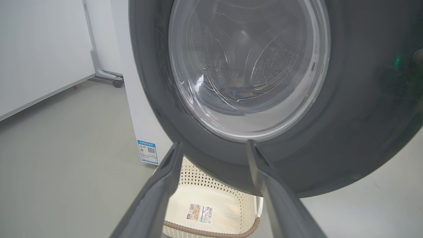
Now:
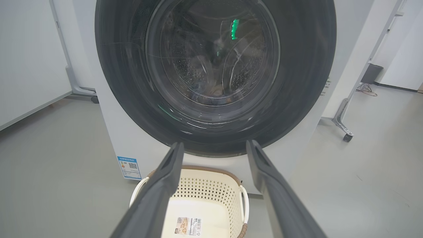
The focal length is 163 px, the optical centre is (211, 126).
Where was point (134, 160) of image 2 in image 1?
[153, 145]
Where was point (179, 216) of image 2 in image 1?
[191, 202]
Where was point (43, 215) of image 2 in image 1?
[66, 188]
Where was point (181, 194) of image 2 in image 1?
[194, 182]
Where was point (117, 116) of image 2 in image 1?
[141, 101]
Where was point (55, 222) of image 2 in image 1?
[77, 196]
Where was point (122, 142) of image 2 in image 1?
[143, 127]
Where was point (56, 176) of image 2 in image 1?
[79, 153]
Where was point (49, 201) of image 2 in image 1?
[72, 176]
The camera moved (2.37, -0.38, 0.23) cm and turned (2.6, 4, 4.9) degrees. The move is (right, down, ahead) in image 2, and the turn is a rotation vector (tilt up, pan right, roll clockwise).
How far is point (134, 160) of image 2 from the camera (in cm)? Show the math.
Same point in image 1: (153, 145)
Lens distortion: small
Corrected for the turn = (153, 145) rotated by (-2.6, -4, -4.9) degrees = (142, 159)
Parallax in x = 142 - 134 = 8 px, too small to triangulate
Depth: about 52.0 cm
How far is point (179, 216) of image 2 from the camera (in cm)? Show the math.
Same point in image 1: (191, 202)
Lens distortion: small
Corrected for the turn = (191, 202) rotated by (-2.6, -4, -4.9) degrees = (186, 214)
Parallax in x = 186 - 179 = 7 px, too small to triangulate
Depth: about 50.9 cm
